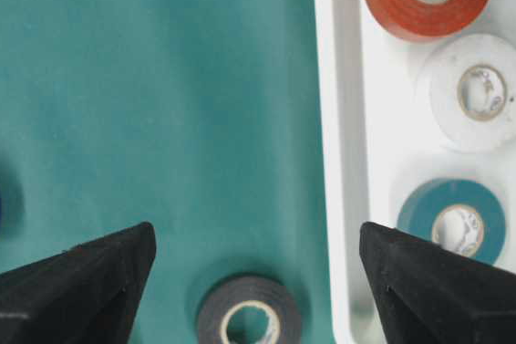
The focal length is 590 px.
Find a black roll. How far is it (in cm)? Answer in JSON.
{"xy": [249, 327], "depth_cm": 38.3}
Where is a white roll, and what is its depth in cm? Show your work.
Location: (481, 92)
Edge pixels: (457, 40), (504, 141)
Size in pixels = sqrt((504 - 457)**2 + (141 - 40)**2) = 111 px
True size ~ 7.2 cm
Depth = focal length * true size / size in pixels = 590 * 7.2 / 111 = 38.3 cm
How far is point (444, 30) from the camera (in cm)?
35.8
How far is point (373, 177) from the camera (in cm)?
39.1
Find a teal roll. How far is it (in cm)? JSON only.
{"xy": [451, 222], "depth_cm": 40.2}
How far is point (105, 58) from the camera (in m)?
0.350
